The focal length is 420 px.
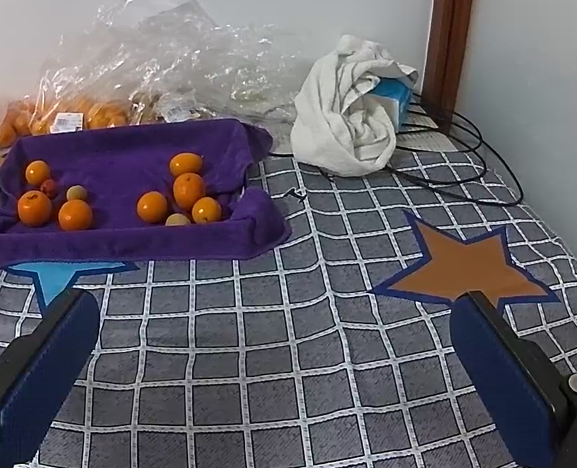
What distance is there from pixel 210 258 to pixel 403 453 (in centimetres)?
25.9

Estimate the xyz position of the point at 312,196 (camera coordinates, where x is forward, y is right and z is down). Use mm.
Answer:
(484, 28, -43)

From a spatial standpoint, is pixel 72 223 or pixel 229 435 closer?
pixel 229 435

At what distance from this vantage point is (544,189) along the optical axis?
508 millimetres

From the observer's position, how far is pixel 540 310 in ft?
1.197

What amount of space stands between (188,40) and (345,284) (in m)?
0.443

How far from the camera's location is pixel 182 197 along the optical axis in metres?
0.441

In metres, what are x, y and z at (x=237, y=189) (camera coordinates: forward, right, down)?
(0.483, -0.059, -0.051)

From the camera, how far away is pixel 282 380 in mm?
319

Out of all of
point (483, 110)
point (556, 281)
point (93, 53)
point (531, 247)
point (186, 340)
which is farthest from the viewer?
point (483, 110)

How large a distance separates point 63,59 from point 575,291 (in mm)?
774

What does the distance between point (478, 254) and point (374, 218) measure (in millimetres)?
124

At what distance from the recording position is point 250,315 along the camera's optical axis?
368mm

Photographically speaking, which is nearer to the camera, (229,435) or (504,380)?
(504,380)

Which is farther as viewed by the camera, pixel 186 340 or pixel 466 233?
pixel 466 233

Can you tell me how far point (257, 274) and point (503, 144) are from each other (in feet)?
1.480

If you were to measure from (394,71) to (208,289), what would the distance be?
0.378 m

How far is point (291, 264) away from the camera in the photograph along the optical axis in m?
0.413

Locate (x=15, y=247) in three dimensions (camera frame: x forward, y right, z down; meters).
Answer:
(0.379, -0.290, 0.025)

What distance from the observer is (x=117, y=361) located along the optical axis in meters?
0.323

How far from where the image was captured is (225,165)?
0.503 metres

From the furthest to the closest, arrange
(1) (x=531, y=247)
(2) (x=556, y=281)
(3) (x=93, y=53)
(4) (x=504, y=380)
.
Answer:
(3) (x=93, y=53)
(1) (x=531, y=247)
(2) (x=556, y=281)
(4) (x=504, y=380)

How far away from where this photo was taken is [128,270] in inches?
15.81
